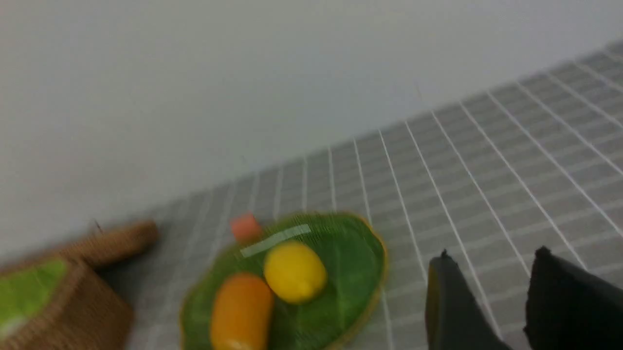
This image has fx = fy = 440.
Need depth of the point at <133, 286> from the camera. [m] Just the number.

0.620

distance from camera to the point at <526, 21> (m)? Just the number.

0.621

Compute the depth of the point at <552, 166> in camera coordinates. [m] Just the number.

0.511

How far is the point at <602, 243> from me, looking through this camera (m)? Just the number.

0.413

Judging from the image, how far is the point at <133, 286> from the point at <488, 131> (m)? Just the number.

0.536

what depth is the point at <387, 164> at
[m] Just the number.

0.631

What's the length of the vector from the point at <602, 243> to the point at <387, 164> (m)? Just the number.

0.287

